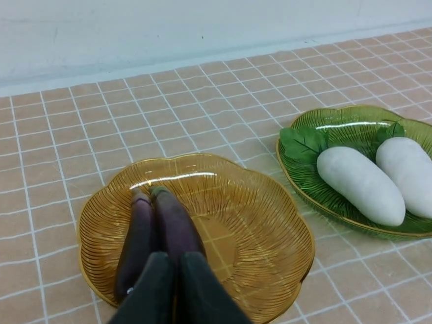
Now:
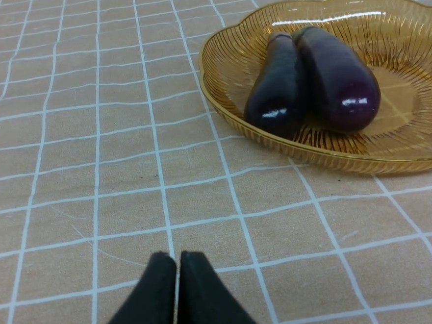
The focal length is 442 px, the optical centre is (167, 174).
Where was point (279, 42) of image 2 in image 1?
[139, 207]
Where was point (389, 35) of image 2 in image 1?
[220, 188]
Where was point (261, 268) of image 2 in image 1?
out of view
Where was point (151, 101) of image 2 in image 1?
[38, 257]
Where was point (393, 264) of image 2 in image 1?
out of view
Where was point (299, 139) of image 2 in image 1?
hidden
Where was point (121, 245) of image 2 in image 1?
out of view
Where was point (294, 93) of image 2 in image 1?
hidden
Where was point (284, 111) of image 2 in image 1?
hidden
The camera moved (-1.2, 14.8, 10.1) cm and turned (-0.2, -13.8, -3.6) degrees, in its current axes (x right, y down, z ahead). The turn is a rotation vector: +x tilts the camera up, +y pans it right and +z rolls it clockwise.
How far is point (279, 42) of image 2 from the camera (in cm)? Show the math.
Same point in image 1: (139, 207)
Lens distortion: small
Corrected for the turn = (139, 207) rotated by (0.2, 13.8, 3.6) degrees = (244, 207)
Disparity in y = 207 - 42 = 165 px
Pixels from centre = 207 - 174 = 33 px
Depth = (focal length * move down - pixels from centre * move ahead) / disparity = (442 * 14.8 - 33 * 10.1) / 165 = (6541.6 - 333.3) / 165 = 6208.3 / 165 = 37.6 cm
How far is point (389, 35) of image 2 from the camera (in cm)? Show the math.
Same point in image 1: (220, 188)
Lens distortion: small
Corrected for the turn = (220, 188) rotated by (0.2, 13.8, 3.6) degrees = (332, 194)
Disparity in y = 194 - 35 = 159 px
Pixels from centre = 194 - 174 = 20 px
Depth = (focal length * move down - pixels from centre * move ahead) / disparity = (442 * 14.8 - 20 * 10.1) / 159 = (6541.6 - 202) / 159 = 6339.6 / 159 = 39.9 cm
